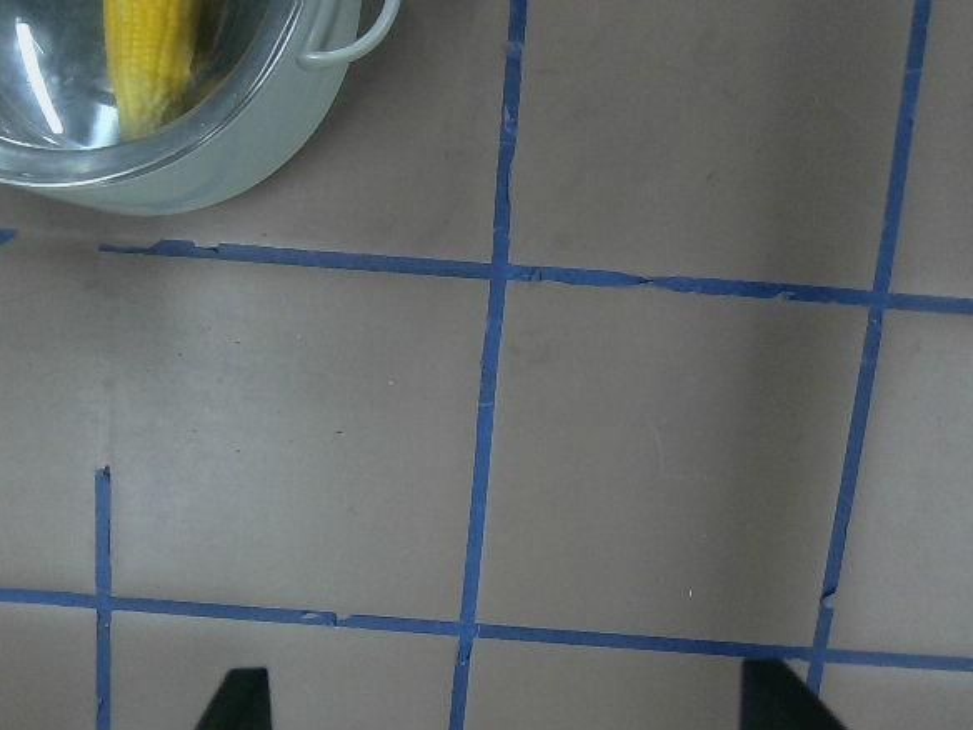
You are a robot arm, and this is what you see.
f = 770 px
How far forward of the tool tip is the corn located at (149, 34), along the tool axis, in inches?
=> 9.4 inches
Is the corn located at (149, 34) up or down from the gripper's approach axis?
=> up
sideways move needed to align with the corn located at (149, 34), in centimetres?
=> left by 15.8 centimetres
